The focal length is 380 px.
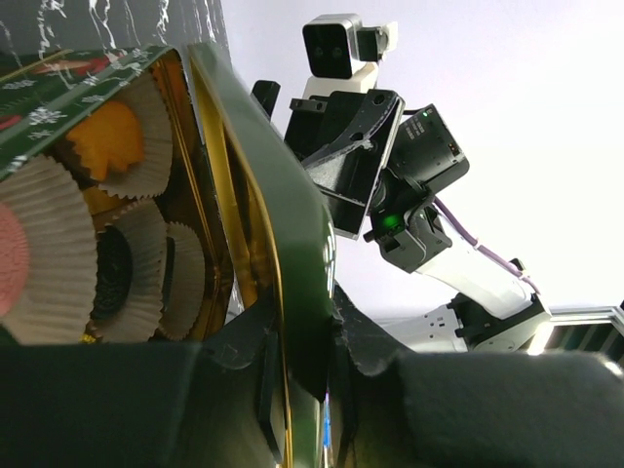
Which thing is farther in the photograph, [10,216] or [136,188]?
[136,188]

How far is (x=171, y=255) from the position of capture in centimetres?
22.3

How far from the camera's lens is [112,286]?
184 millimetres

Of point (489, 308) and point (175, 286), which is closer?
point (175, 286)

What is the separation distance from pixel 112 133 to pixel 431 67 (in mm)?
606

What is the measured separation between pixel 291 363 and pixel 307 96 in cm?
26.1

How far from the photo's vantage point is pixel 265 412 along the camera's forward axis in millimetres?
78

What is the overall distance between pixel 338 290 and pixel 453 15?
2.122 ft

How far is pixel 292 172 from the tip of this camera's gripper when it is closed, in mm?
57

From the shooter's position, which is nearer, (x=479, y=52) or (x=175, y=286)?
(x=175, y=286)

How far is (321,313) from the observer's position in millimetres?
104

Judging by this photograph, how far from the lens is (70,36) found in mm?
196

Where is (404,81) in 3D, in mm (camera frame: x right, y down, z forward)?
(159, -274, 664)

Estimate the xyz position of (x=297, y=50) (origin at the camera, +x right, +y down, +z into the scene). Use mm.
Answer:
(-26, -313, 631)

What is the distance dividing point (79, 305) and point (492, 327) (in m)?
0.502

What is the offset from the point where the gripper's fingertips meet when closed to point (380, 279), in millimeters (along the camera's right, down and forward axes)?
(166, 83, 780)

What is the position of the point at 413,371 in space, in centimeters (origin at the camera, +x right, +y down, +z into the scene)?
(1.0, 1.4, 3.9)

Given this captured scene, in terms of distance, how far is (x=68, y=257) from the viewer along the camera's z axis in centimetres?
14.1

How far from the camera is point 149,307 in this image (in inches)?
8.00

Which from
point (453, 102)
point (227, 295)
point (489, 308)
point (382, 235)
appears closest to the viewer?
point (227, 295)

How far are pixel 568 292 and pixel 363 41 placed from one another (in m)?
0.971

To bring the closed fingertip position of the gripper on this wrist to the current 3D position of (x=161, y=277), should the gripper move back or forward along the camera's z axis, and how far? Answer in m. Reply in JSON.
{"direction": "forward", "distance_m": 0.064}

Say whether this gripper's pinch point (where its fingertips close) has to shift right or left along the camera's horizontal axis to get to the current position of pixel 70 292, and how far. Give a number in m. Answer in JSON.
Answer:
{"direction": "left", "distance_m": 0.089}

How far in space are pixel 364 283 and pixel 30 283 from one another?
0.842 m

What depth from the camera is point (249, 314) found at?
10.2cm

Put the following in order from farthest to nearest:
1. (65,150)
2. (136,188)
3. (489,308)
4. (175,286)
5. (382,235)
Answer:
(489,308), (382,235), (175,286), (136,188), (65,150)

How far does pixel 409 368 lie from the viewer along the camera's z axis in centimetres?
3.9
